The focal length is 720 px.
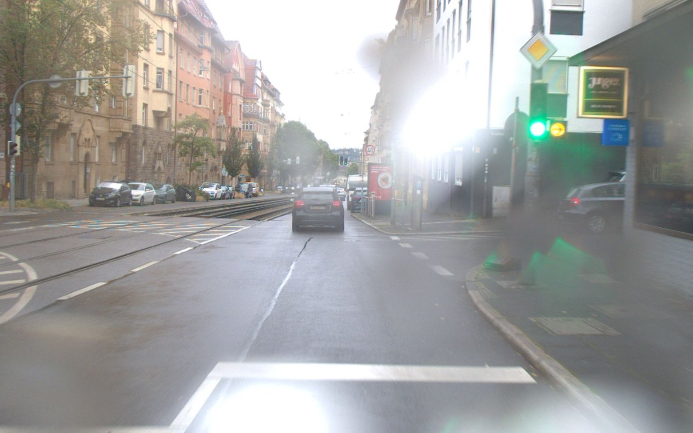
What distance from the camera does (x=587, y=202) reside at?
2008 centimetres

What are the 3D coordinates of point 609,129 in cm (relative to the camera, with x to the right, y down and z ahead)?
(423, -133, 1141)

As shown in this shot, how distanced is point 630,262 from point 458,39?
887 inches

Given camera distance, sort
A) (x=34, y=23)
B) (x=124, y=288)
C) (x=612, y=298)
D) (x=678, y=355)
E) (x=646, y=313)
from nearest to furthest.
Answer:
(x=678, y=355) → (x=646, y=313) → (x=612, y=298) → (x=124, y=288) → (x=34, y=23)

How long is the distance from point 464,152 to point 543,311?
839 inches

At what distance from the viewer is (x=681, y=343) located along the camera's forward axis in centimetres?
689

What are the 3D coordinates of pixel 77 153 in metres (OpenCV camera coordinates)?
(-17.96, -4.02, 48.25)

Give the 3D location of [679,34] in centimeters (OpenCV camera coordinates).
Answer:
(438, -228, 929)

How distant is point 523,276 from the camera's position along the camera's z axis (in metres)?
11.7

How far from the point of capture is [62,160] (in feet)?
150

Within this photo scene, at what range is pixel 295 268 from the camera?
44.6ft

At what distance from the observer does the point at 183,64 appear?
251 feet

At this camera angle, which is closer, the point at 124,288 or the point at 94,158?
the point at 124,288

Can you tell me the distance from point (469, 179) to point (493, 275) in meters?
16.2

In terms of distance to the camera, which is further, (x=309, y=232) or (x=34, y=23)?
(x=34, y=23)

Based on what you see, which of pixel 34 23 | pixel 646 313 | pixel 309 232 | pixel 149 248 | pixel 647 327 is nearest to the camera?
pixel 647 327

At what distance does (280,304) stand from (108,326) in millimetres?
2409

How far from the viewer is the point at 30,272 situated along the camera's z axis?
11762 mm

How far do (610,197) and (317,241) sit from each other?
8310mm

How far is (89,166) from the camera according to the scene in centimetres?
5045

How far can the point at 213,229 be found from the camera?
23.4m

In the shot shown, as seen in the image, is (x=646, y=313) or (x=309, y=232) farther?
(x=309, y=232)

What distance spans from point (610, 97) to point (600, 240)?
303 inches
